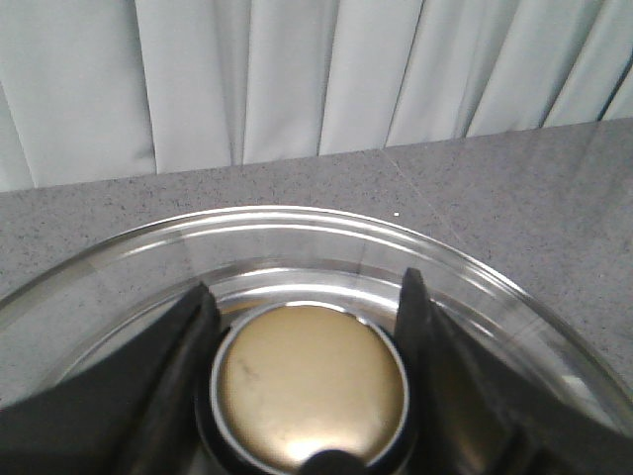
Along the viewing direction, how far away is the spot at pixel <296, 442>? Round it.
3 inches, roughly.

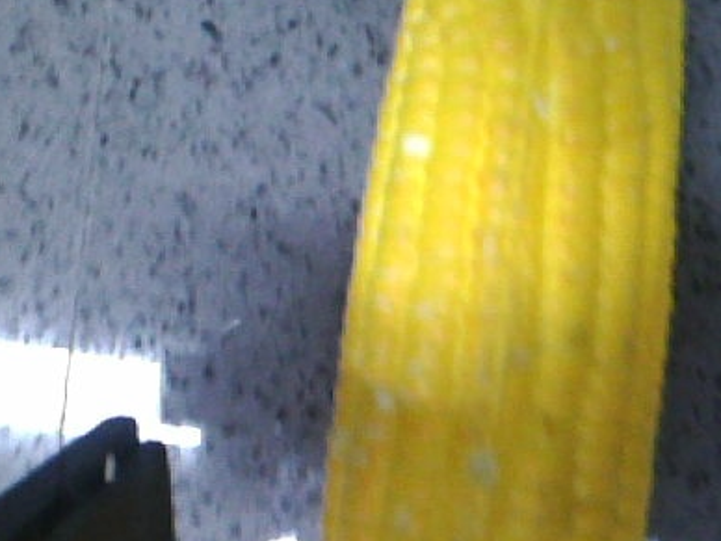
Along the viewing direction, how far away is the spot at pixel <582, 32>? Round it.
5 inches, roughly.

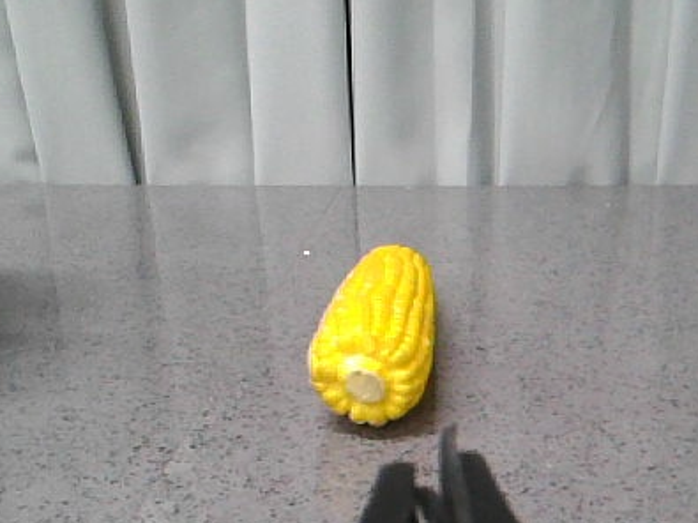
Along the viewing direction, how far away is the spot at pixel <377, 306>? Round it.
15 inches, roughly.

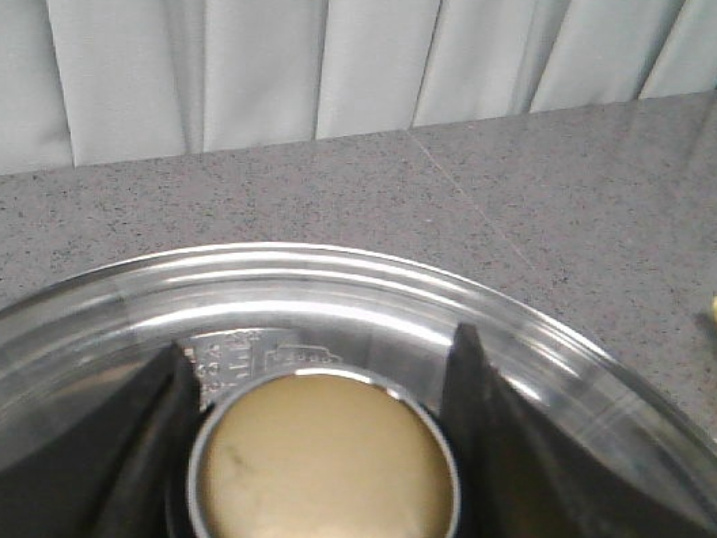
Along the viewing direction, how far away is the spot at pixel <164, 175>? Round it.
19 inches, roughly.

